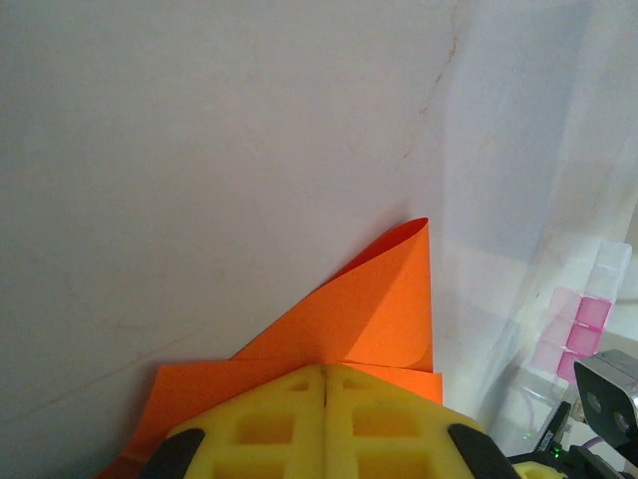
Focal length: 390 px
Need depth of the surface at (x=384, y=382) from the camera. 8.0 centimeters.
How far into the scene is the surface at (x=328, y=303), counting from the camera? 8.6 centimeters.
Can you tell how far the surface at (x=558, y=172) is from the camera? 20.3 centimeters.
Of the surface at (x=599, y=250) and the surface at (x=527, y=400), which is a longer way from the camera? The surface at (x=599, y=250).
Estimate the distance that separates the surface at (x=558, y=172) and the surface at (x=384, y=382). 17.7 centimeters.
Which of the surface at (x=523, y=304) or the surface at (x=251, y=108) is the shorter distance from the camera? The surface at (x=251, y=108).
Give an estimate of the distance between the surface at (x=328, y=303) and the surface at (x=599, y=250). 40.2 centimeters.
